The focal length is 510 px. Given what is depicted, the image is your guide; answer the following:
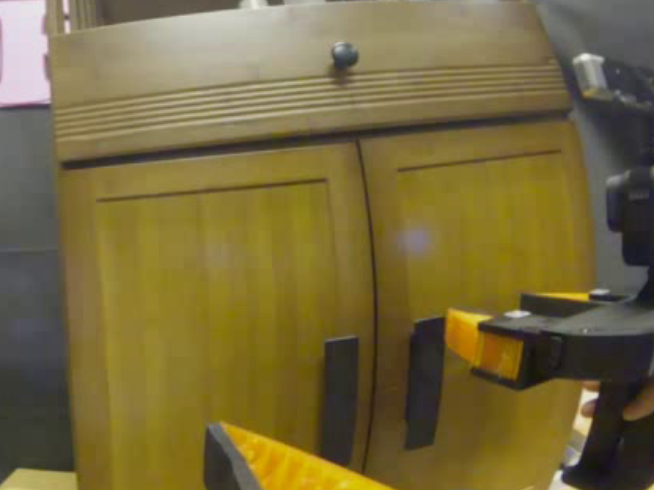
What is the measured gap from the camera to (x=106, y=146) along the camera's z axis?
39.9cm

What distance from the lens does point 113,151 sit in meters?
0.401

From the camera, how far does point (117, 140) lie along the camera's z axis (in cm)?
40.0

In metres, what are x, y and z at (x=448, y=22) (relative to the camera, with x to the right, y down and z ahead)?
(0.153, -0.242, 0.478)

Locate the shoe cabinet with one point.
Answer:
(307, 244)

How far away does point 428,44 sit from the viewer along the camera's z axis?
474 mm

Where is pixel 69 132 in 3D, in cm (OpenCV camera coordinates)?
(-22.1, -11.3, 38.8)

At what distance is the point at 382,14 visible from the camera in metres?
0.459

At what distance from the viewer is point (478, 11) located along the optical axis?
486 millimetres

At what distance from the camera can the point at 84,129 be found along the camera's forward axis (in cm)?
39.1

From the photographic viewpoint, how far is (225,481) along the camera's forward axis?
130 mm
